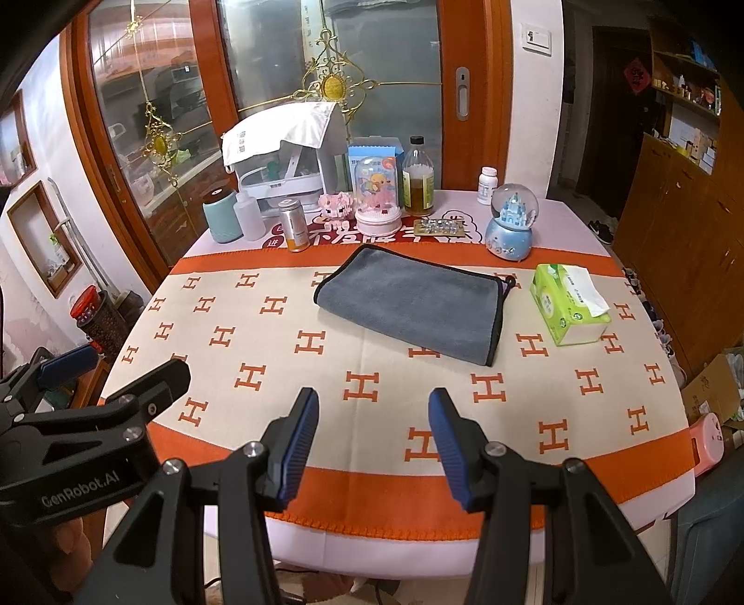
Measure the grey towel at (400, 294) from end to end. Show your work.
Real size ≈ 30.0 cm
Opposite edges: (330, 275), (502, 322)
Size in pixels = √((502 − 330)² + (322 − 275)²) = 178 px
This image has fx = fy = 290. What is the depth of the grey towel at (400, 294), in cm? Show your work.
Depth = focal length × real size ÷ size in pixels = 290 × 30.0 ÷ 178 = 48.9 cm
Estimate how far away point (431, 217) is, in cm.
66.7
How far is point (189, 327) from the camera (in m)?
0.488
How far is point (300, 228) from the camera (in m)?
0.579
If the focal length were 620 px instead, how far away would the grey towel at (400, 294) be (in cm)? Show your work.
Depth = focal length × real size ÷ size in pixels = 620 × 30.0 ÷ 178 = 104.5 cm
